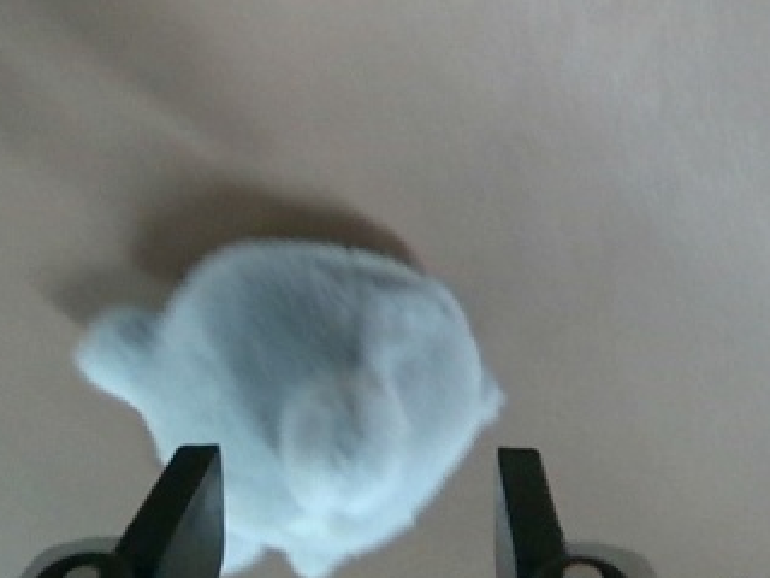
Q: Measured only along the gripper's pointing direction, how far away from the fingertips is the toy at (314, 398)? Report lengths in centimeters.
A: Looks like 4.9cm.
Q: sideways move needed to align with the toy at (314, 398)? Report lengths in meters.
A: 0.013m to the left, roughly.
